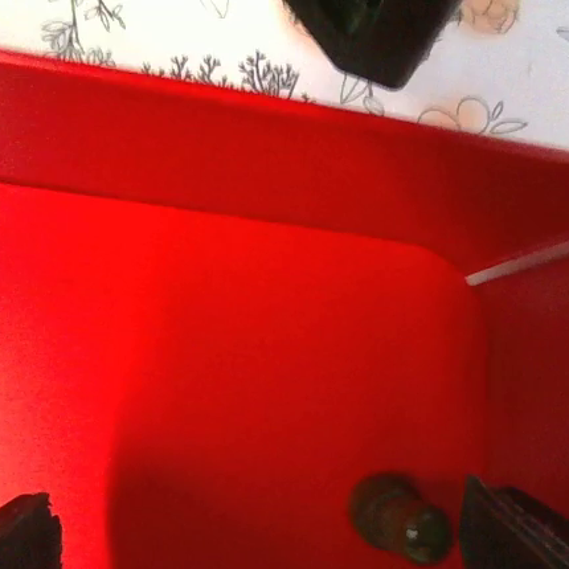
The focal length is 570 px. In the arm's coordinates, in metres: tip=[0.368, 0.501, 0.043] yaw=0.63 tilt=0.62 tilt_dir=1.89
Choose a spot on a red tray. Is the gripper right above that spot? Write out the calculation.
Red tray: at (170, 301)
Spot straight below the gripper: (248, 499)
Offset right in the image ~ -0.017 m
Offset up in the image ~ 0.042 m
Image right, in the arm's axes = (cos(yaw), sin(yaw)) = (cos(0.63), sin(0.63)) = (0.808, 0.589)
Image up, in the arm's axes = (-sin(yaw), cos(yaw)) = (-0.589, 0.808)
Move = offset right * image right + offset up * image up = -0.017 * (0.808, 0.589) + 0.042 * (-0.589, 0.808) = (-0.038, 0.024) m
Goal = tip + move = (0.368, 0.501) + (-0.038, 0.024) = (0.330, 0.525) m
Length of the move = sqrt((-0.038)**2 + 0.024**2) = 0.045 m
Lined up (within 0.02 m)? 0.045 >= 0.02, so no
